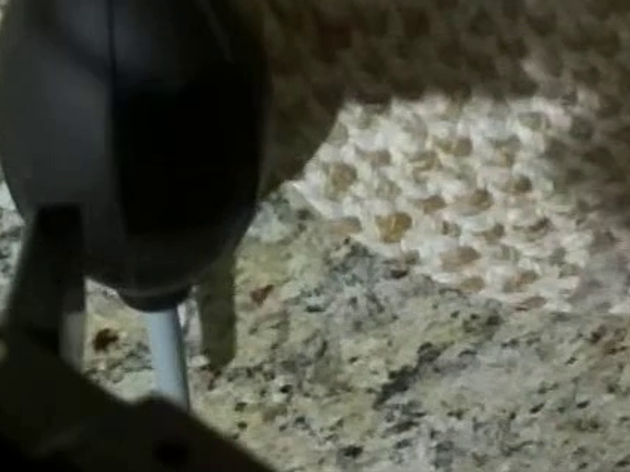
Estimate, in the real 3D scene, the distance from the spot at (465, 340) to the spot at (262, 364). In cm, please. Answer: 6.4 centimetres
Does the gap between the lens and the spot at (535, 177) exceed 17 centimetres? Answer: yes
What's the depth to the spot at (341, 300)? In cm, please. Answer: 30.2 centimetres
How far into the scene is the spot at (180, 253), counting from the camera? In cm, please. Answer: 20.5 centimetres
